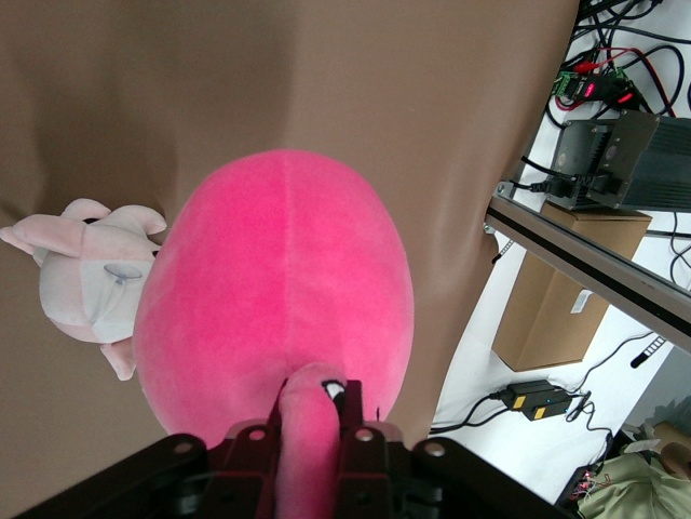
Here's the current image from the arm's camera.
Which is the closer of the two, the toy at (276, 292) or the spot at pixel (97, 240)?

the toy at (276, 292)

How far does the camera sit from the spot at pixel (442, 478)? A rough figure will do. Don't use digits.

one hundred one millimetres

Distance of the spot at pixel (583, 121) from the lens? A rough figure will do. Don't use digits.

five hundred seventy-nine millimetres

Which one is more distant from the lens: the spot at pixel (566, 434) or the spot at pixel (306, 362)?

the spot at pixel (566, 434)

Compute the depth of the spot at pixel (499, 145) in camera coordinates. A rough figure will do. Don't use digits.

five hundred sixty-two millimetres

Along the viewing direction, how far away is the spot at pixel (96, 284)? A rough figure will do. Don't use digits.

three hundred eight millimetres

